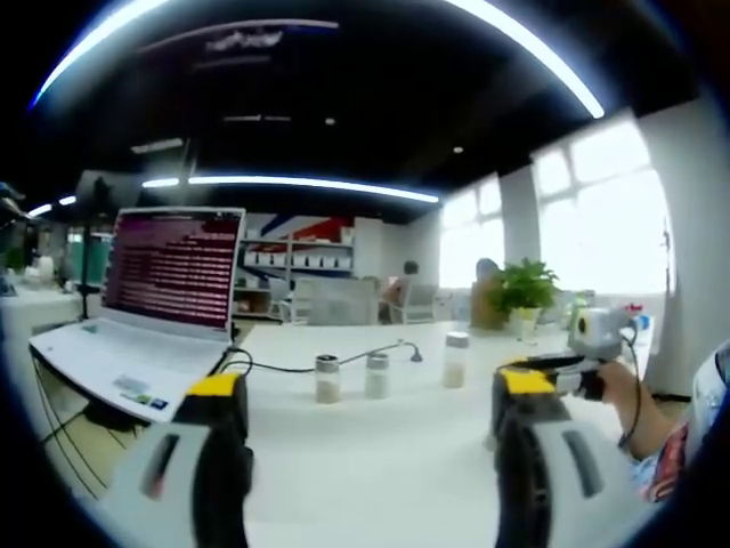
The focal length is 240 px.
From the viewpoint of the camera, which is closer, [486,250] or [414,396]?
[414,396]

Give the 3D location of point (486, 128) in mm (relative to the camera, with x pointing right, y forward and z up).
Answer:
(1366, 2229, 1684)

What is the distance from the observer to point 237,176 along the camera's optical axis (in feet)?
10.24

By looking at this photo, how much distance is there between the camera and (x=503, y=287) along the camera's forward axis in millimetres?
1029

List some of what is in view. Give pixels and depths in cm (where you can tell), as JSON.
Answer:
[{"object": "potted plant", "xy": [525, 288], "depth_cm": 92.4}, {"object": "open laptop", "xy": [148, 308]}, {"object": "black cable", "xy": [285, 370]}]

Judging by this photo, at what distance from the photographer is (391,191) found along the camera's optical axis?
3857 millimetres

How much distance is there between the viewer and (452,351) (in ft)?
1.58

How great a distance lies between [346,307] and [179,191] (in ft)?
4.56

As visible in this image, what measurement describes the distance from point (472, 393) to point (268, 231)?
5336mm

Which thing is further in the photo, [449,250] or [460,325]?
[449,250]

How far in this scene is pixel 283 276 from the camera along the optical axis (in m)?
4.84

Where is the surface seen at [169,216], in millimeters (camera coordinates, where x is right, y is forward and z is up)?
(-409, 345, 110)

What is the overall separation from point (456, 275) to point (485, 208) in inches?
50.93

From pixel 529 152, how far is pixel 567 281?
5.597ft

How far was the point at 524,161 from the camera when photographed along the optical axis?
96.92 inches

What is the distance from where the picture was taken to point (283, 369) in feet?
1.77

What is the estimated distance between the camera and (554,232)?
2.14 metres

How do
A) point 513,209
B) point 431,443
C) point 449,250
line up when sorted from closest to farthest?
point 431,443 → point 513,209 → point 449,250
